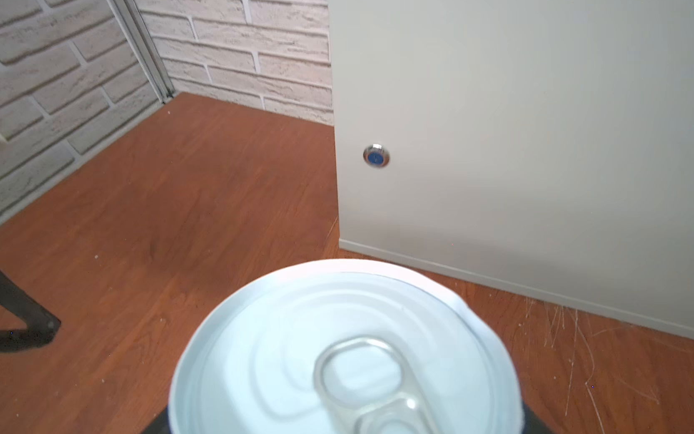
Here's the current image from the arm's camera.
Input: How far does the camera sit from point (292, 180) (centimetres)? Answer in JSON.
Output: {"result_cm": 50.2}
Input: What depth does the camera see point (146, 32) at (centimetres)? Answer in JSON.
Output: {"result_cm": 62.7}
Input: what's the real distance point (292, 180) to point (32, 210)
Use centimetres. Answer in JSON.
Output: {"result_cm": 43.9}
